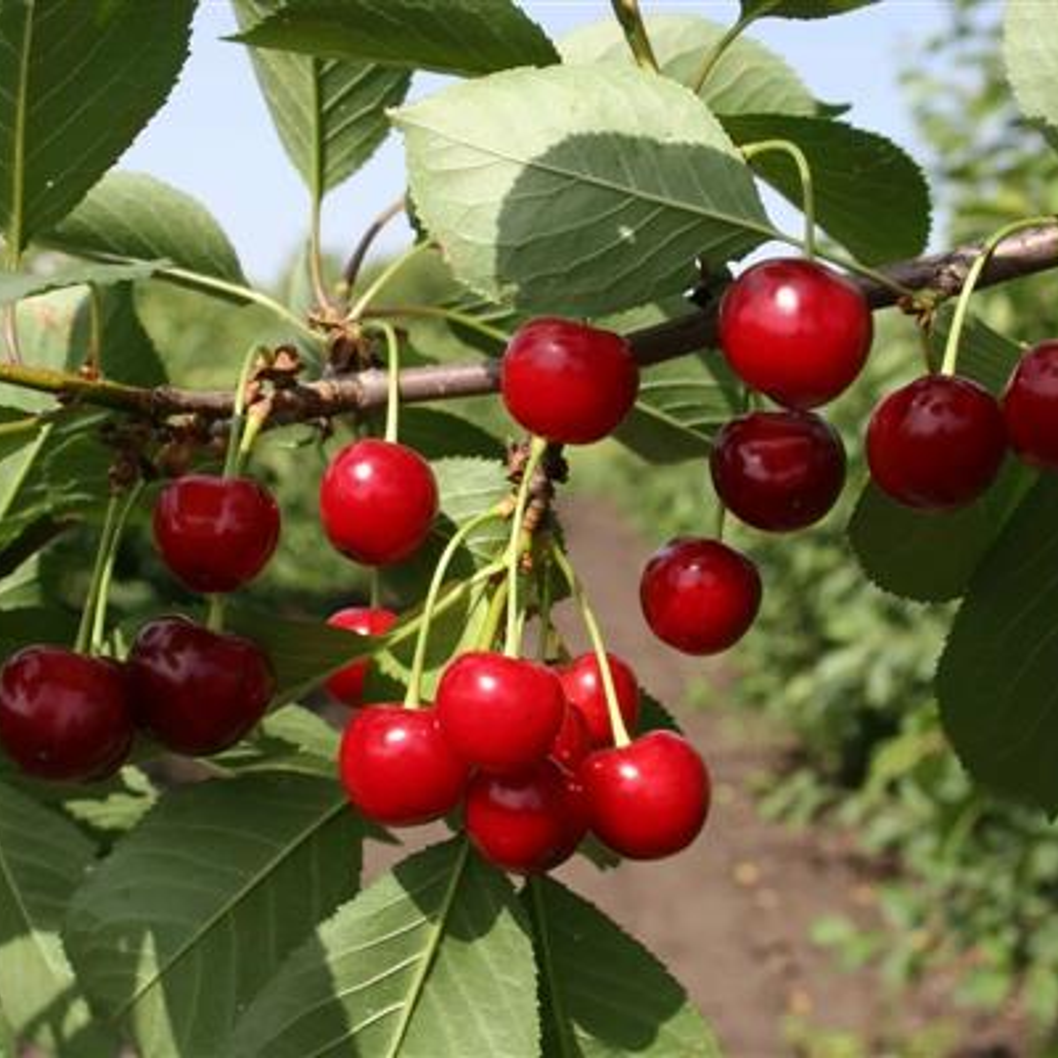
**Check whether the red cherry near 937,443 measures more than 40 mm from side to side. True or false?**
False

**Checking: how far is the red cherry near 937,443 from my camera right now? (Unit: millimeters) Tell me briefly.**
That's 349 mm.

